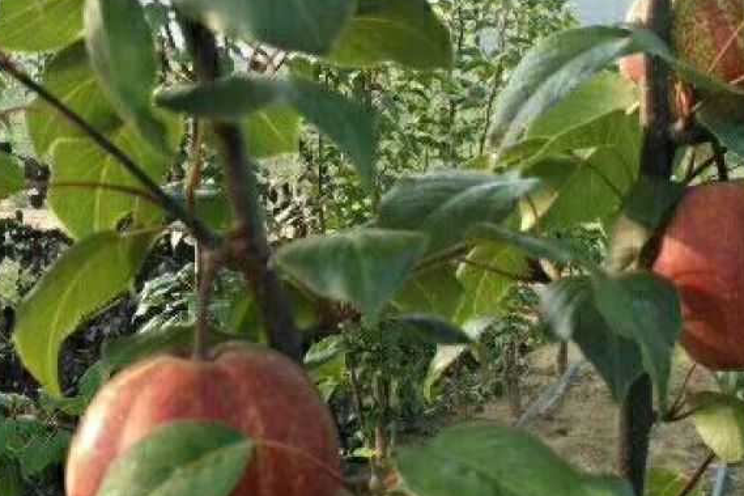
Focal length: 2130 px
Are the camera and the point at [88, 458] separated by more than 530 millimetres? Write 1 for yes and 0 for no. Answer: 1
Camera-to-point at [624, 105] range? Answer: 893 millimetres
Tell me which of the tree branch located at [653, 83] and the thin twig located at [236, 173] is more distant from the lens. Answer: the tree branch
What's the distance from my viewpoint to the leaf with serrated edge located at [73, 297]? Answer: 828 millimetres
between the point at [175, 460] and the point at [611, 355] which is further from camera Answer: the point at [611, 355]
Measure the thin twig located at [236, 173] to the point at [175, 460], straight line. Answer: 123 millimetres
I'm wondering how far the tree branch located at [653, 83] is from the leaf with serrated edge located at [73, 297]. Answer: 247 millimetres
